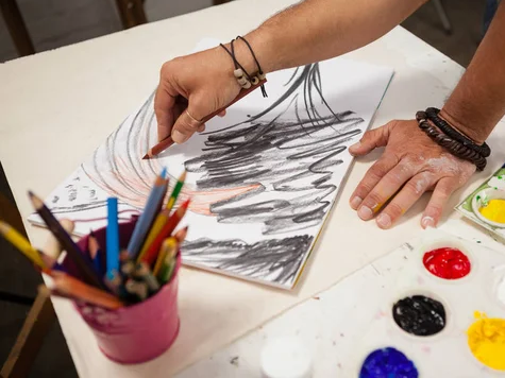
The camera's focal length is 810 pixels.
1. Can I get the width of the red pencil seen at (x=164, y=234)?
0.3 inches.
2. The pink pencil cup seen at (x=133, y=320) — real length?
4.4 inches.
3. Camera-to-blue pencil seen at (x=148, y=215) range?
24.9 inches.
4. From the image, estimate how long the leather bracelet seen at (x=453, y=132) really is.
3.4 inches.
